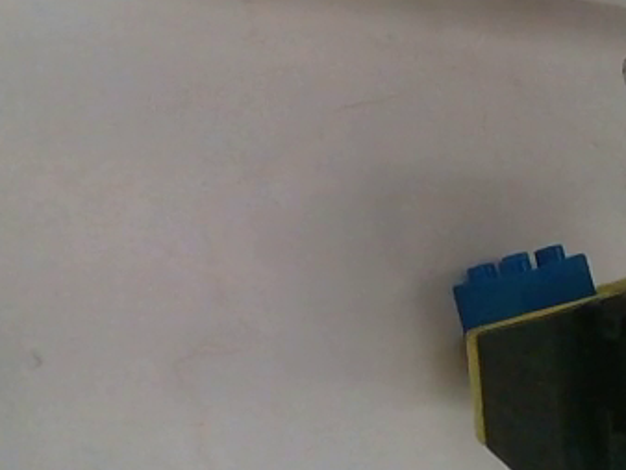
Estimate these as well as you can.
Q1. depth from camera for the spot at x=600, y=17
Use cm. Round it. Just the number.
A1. 31

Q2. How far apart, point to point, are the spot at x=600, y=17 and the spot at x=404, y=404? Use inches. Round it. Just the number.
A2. 7

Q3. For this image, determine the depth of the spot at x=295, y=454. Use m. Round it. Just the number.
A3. 0.22

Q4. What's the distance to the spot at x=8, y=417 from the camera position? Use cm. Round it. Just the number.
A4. 19

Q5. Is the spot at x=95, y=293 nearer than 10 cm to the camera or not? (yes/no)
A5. No

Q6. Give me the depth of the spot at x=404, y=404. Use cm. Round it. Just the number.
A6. 24

